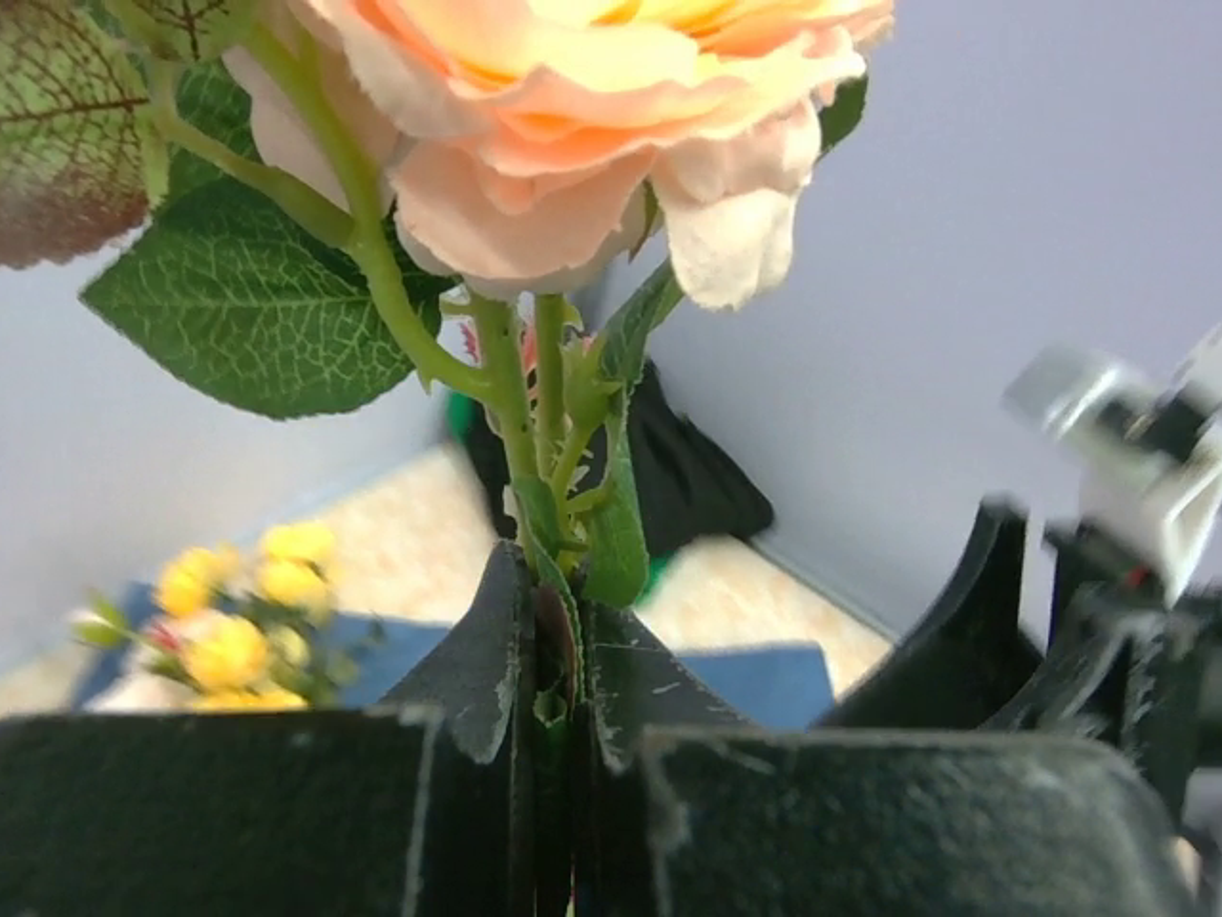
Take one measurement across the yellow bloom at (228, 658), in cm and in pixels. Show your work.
True span: about 3.9 cm
Edge pixels: (211, 632), (246, 684)
Span in pixels = sqrt((246 - 211)^2 + (684 - 632)^2) = 63 px
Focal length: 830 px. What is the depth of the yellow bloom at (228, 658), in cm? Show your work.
Distance from the camera = focal length * true span / span in pixels = 830 * 3.9 / 63 = 51.4 cm
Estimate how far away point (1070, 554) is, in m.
0.270
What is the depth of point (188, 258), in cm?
9.7
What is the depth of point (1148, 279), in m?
0.571
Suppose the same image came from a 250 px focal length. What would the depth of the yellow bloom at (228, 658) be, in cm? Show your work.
Distance from the camera = focal length * true span / span in pixels = 250 * 3.9 / 63 = 15.5 cm
